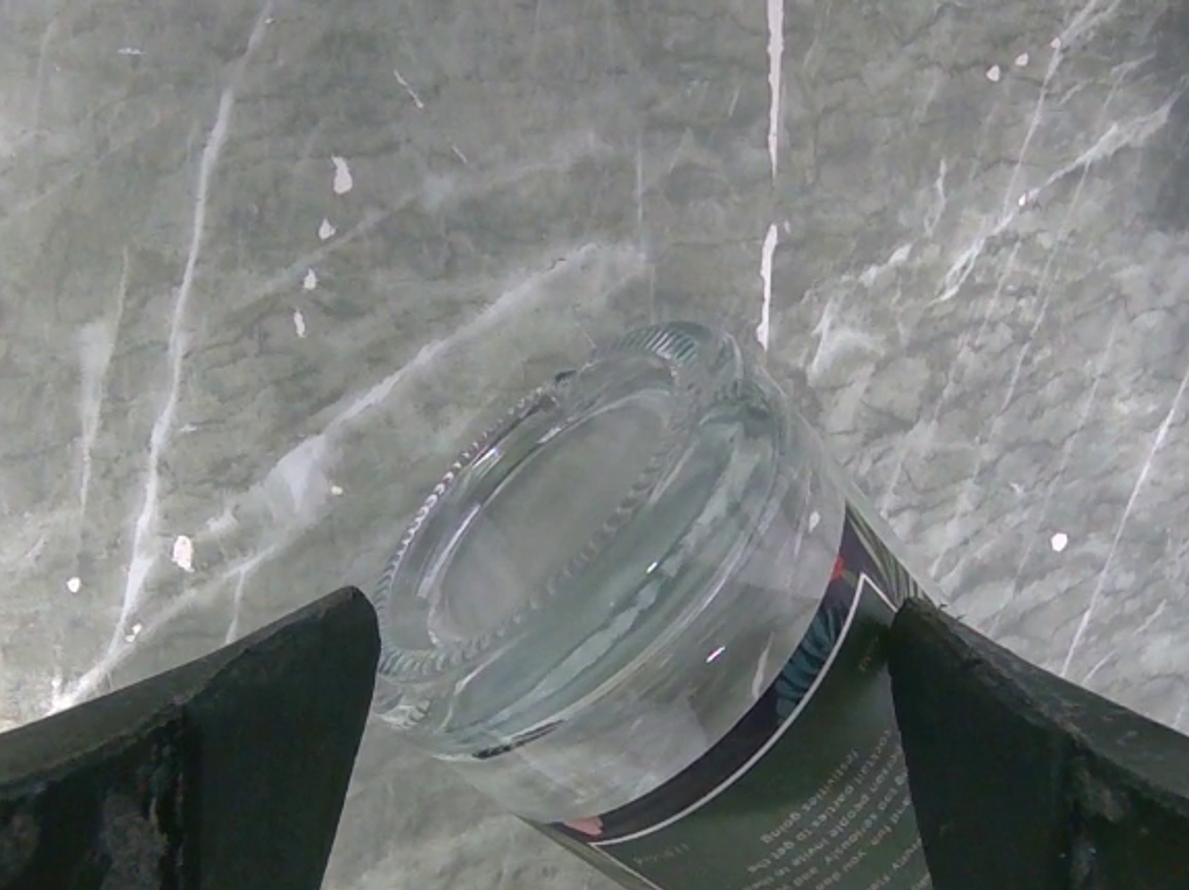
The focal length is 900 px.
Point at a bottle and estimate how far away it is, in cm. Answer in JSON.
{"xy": [647, 584], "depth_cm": 13.0}
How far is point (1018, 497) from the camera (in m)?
0.28
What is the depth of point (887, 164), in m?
0.23
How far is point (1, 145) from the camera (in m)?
0.15
